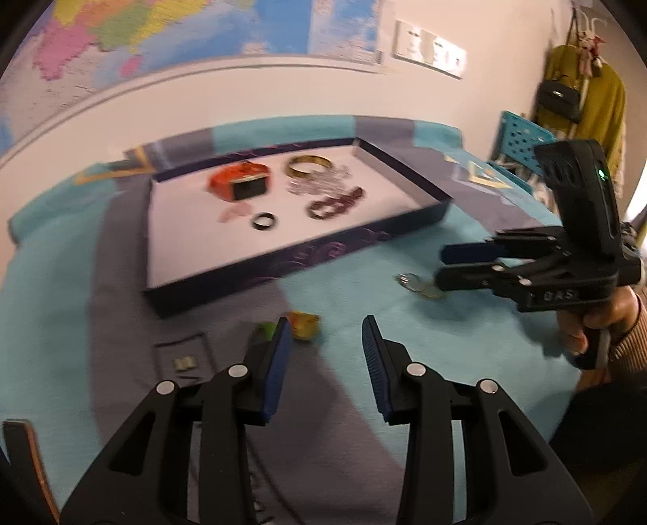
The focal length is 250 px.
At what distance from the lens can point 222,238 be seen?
0.20 m

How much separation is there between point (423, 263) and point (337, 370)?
0.408 feet

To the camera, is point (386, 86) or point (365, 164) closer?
point (365, 164)

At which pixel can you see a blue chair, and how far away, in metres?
[521, 141], 0.593 metres

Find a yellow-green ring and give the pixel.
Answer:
(303, 325)

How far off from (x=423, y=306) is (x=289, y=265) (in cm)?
10.6

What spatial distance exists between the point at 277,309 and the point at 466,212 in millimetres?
267

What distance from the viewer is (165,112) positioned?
10.15 inches

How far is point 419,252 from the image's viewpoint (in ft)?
0.73

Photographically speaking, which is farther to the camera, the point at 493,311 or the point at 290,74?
the point at 290,74

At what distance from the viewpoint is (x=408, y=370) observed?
7.4 cm

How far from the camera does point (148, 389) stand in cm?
10.8

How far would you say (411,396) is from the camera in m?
0.07

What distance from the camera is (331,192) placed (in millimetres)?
274

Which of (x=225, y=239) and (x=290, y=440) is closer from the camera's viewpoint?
(x=290, y=440)

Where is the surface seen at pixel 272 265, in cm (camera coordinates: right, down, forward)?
(-3.7, 0.4, 16.9)

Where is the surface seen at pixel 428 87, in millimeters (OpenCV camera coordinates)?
(236, -398, 436)

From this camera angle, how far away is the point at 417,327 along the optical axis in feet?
0.54

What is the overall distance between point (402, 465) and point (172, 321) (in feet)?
0.56
